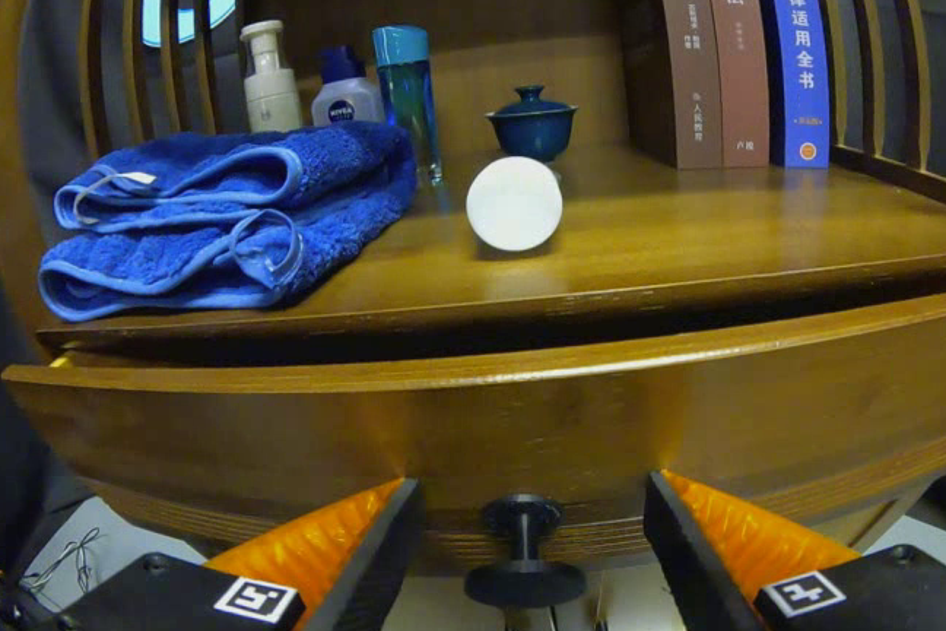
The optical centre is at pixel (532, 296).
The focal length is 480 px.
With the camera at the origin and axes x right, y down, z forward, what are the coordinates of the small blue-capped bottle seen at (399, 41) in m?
-0.092, -0.204, 0.280
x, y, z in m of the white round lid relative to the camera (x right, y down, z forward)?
-0.006, -0.037, 0.169
